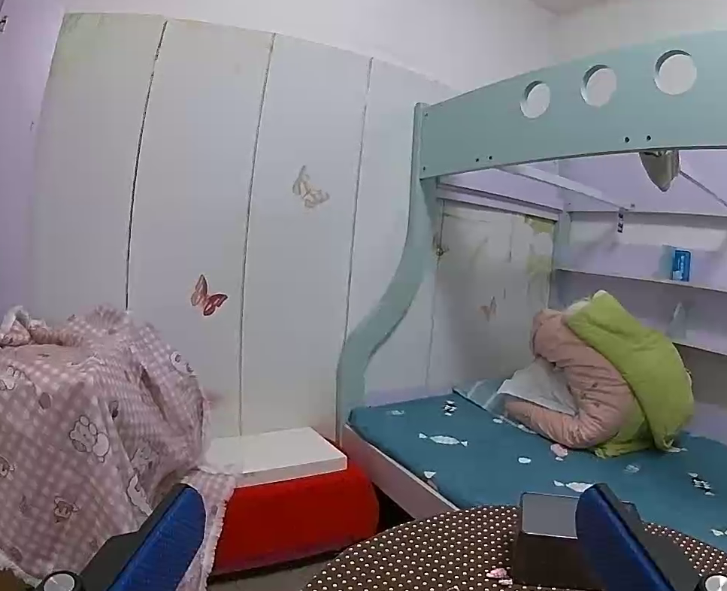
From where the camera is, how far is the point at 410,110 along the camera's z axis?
1754mm

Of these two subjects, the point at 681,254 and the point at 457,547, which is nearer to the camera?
the point at 457,547

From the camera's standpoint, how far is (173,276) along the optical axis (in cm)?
141.8

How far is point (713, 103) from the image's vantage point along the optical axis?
0.73 metres

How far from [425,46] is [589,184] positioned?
1.02 metres

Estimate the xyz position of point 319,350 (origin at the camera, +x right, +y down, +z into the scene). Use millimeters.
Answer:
(-163, 200, 1678)

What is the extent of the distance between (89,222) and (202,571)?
3.527ft

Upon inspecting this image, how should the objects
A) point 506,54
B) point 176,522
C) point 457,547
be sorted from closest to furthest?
point 176,522 → point 457,547 → point 506,54

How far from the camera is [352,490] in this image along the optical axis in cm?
137.9

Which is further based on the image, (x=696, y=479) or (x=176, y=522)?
(x=696, y=479)

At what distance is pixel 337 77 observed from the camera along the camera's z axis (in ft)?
5.26

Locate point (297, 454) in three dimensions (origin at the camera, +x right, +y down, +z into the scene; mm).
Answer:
(-218, 507, 1416)

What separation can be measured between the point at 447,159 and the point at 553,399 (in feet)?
3.13

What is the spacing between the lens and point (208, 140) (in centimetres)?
142.4

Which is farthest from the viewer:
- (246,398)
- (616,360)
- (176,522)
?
(246,398)

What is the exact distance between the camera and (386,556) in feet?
1.49

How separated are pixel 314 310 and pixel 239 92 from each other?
0.83 m

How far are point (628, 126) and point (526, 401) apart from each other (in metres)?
1.07

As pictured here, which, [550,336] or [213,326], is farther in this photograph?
[550,336]

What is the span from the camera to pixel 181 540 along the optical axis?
0.301 feet

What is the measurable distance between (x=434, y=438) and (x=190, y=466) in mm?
805

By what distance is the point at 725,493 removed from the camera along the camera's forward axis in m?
1.00

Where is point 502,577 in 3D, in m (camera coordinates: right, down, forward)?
(0.146, 0.296, 0.405)
